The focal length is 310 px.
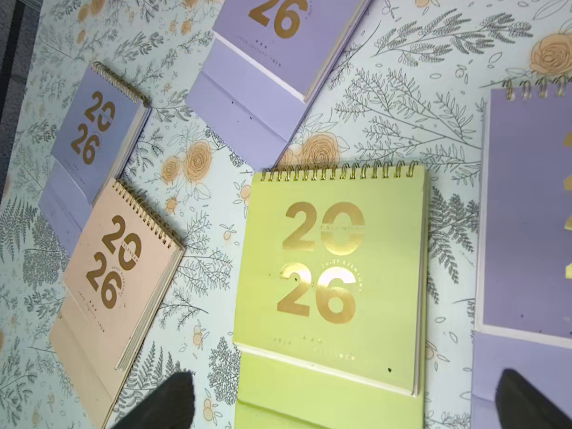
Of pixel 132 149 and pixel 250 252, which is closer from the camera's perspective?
pixel 250 252

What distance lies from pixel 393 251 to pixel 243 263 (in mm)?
130

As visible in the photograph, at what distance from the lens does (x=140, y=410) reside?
0.085 m

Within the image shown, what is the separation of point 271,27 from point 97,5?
38.4 cm

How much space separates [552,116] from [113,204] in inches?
16.88

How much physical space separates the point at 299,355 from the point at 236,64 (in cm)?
26.2

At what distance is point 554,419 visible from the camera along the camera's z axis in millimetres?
68

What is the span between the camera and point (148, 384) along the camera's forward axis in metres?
0.344

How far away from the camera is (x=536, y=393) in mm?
76

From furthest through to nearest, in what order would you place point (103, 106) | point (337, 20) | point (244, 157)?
1. point (103, 106)
2. point (244, 157)
3. point (337, 20)

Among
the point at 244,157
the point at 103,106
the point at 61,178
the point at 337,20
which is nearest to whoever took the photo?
the point at 337,20

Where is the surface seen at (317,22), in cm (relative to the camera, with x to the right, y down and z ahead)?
(2.8, -15.1, 26.2)

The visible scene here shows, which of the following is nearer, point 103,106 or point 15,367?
point 103,106

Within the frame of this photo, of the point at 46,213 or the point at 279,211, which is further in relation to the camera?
the point at 46,213

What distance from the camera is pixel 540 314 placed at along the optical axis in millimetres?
158

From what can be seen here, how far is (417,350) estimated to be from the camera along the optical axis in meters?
0.189

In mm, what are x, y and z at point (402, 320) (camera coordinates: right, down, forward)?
(76, 64, 194)

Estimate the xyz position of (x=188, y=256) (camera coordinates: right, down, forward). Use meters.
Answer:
(-0.094, 0.040, 0.338)

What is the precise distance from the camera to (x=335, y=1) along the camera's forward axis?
0.252m

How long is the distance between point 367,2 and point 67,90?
19.43 inches

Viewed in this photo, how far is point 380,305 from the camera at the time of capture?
205mm

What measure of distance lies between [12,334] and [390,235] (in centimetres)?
57.2

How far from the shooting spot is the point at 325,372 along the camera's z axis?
0.739ft
